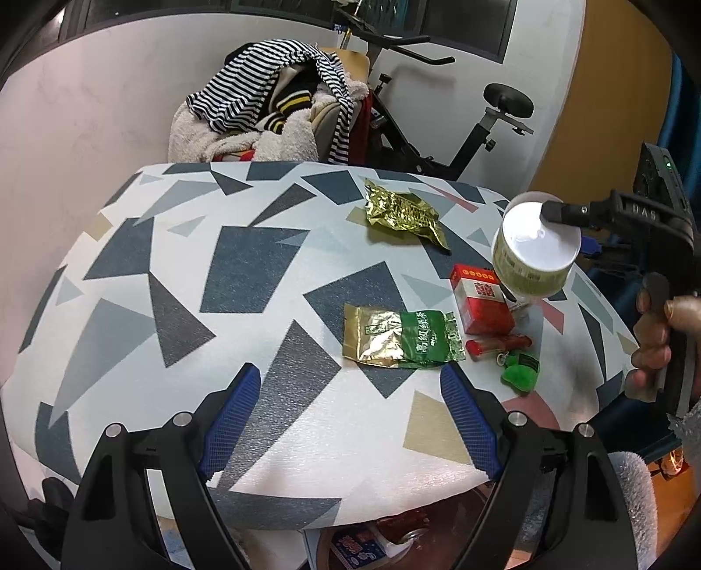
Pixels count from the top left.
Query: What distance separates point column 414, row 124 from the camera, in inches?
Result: approximately 46.0 in
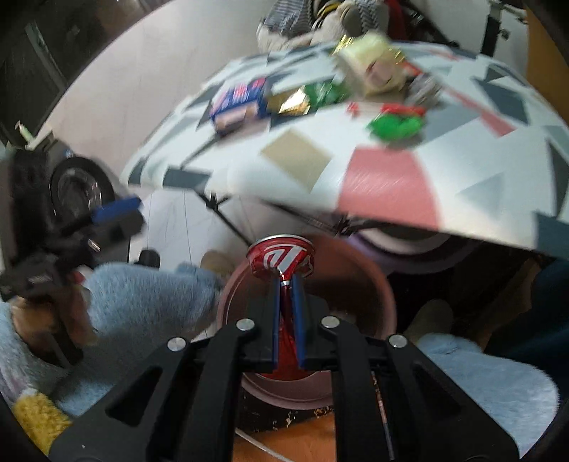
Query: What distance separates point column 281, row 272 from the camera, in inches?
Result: approximately 5.3 in
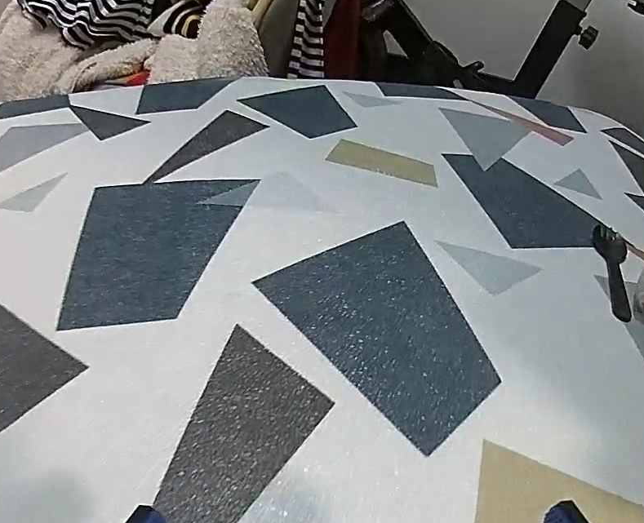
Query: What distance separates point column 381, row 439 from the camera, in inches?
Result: approximately 7.4 in
